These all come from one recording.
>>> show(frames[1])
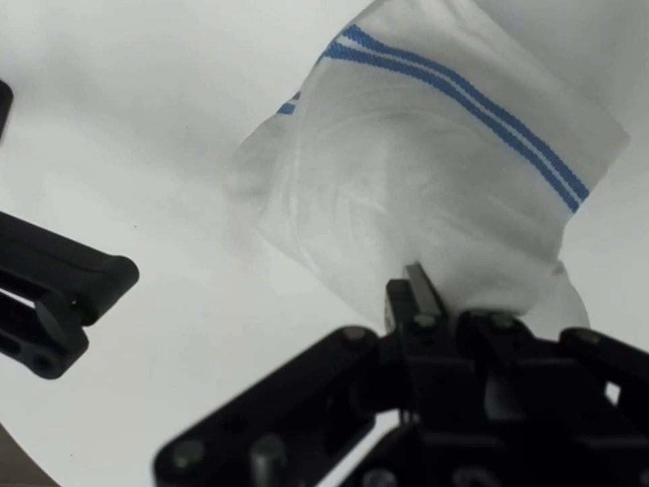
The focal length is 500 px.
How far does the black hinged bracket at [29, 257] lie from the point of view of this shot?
31.8cm
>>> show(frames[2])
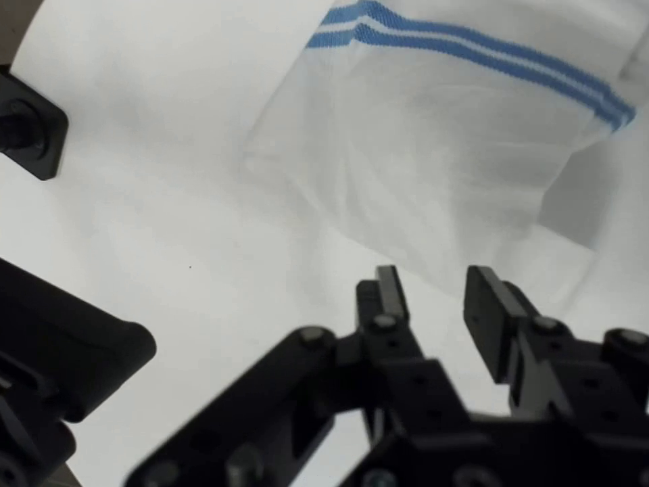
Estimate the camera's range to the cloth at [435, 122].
32.4cm
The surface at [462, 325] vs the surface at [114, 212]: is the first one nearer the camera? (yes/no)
Yes
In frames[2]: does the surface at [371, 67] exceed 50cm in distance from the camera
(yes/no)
No
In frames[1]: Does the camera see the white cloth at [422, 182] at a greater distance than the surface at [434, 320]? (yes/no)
Yes
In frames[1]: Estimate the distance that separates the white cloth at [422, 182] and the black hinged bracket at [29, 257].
26.6cm
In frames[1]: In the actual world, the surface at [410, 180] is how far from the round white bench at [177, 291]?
44.4cm
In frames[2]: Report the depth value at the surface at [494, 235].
33.9cm
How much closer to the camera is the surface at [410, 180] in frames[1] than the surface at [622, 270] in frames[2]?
15.4cm
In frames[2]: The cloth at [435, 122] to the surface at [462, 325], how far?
16.0cm
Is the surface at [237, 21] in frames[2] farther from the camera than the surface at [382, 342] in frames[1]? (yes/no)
Yes
